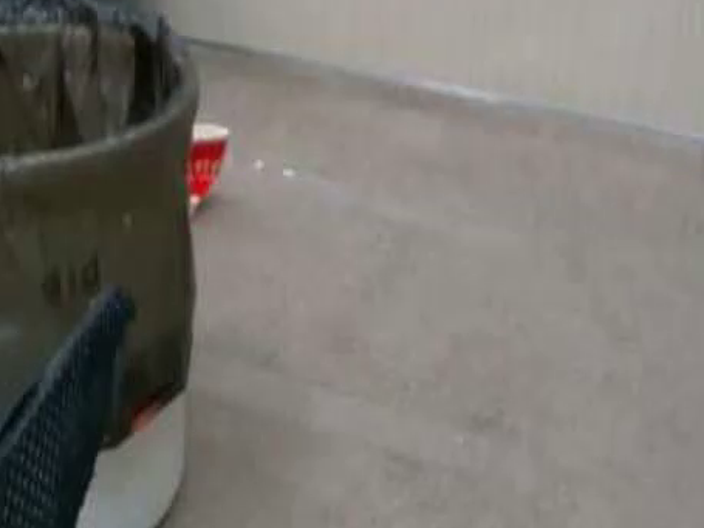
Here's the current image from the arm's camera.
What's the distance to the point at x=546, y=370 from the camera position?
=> 77.4 cm.
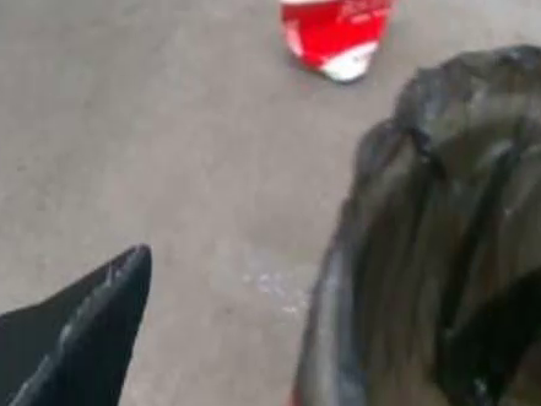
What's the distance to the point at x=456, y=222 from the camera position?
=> 32.2 cm.
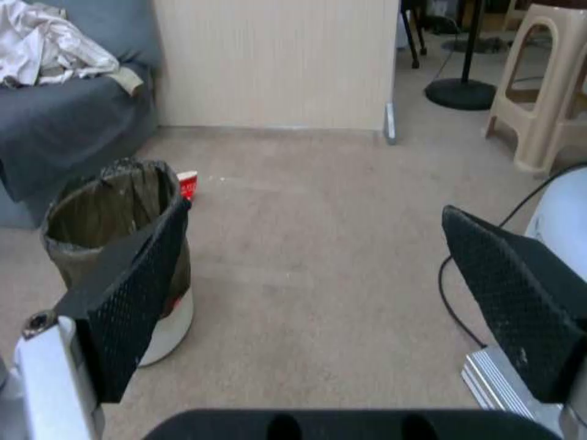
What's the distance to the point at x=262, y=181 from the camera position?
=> 115.9 cm.
